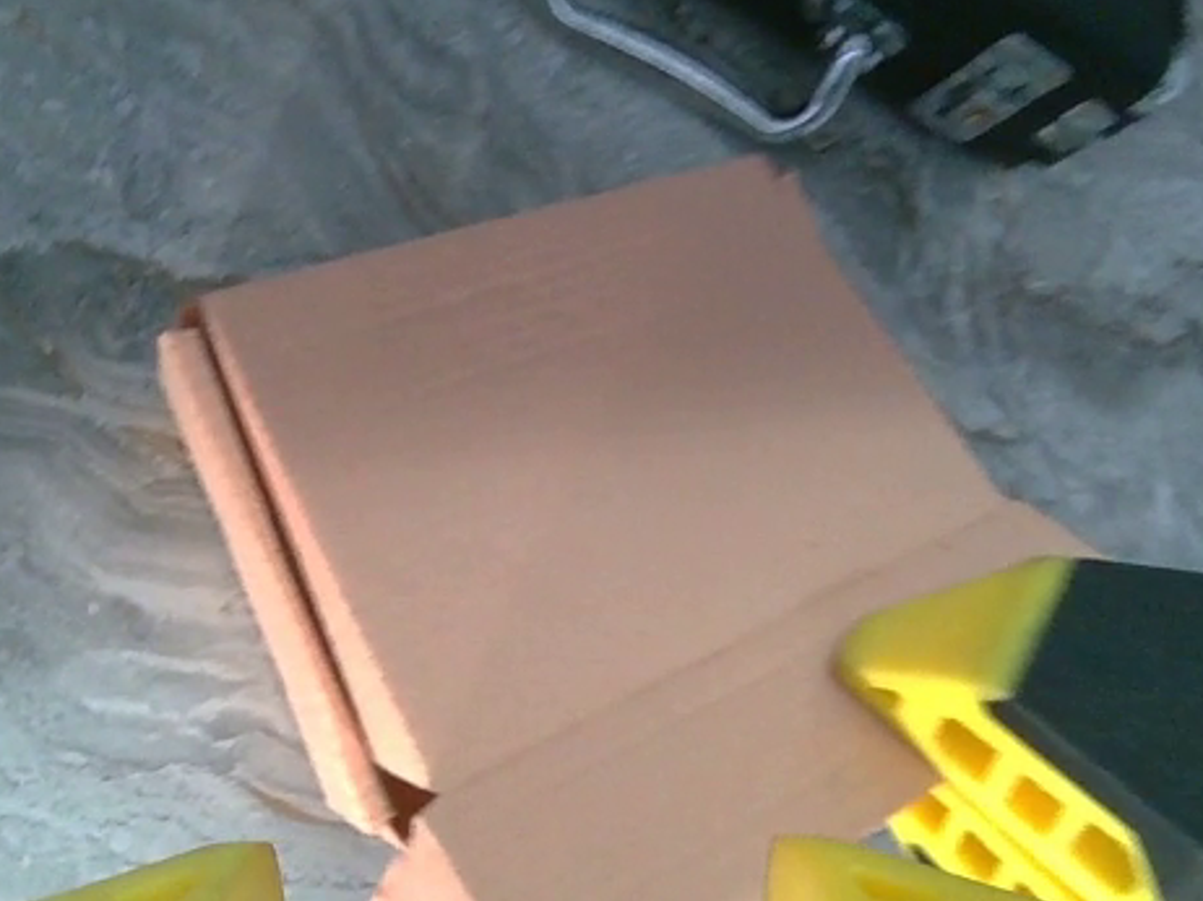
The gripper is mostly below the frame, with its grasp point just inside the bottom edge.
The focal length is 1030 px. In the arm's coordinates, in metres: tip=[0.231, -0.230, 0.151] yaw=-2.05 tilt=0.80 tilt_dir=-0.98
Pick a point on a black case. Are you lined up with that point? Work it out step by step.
Black case: at (1027, 3)
Where the gripper would land if it went straight down: (225, 817)
Error right in the picture ~ 0.198 m
Error up in the picture ~ 0.222 m
Picture right, in the arm's axes = (cos(yaw), sin(yaw)) = (cos(-2.05), sin(-2.05)) = (-0.461, -0.887)
Picture up, in the arm's axes = (-sin(yaw), cos(yaw)) = (0.887, -0.461)
Move = error right * picture right + error up * picture up = 0.198 * (-0.461, -0.887) + 0.222 * (0.887, -0.461) = (0.106, -0.278) m
Target = tip + move = (0.231, -0.230) + (0.106, -0.278) = (0.337, -0.508) m
Length of the move = sqrt(0.106**2 + (-0.278)**2) = 0.298 m
Lined up (within 0.02 m)? 0.298 >= 0.02, so no
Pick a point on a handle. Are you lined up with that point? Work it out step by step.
Handle: at (860, 40)
Where the gripper would land if it went straight down: (225, 817)
Error right in the picture ~ 0.161 m
Error up in the picture ~ 0.217 m
Picture right, in the arm's axes = (cos(yaw), sin(yaw)) = (cos(-2.05), sin(-2.05)) = (-0.461, -0.887)
Picture up, in the arm's axes = (-sin(yaw), cos(yaw)) = (0.887, -0.461)
Move = error right * picture right + error up * picture up = 0.161 * (-0.461, -0.887) + 0.217 * (0.887, -0.461) = (0.118, -0.243) m
Target = tip + move = (0.231, -0.230) + (0.118, -0.243) = (0.349, -0.473) m
Length of the move = sqrt(0.118**2 + (-0.243)**2) = 0.270 m
Lined up (within 0.02 m)? 0.270 >= 0.02, so no
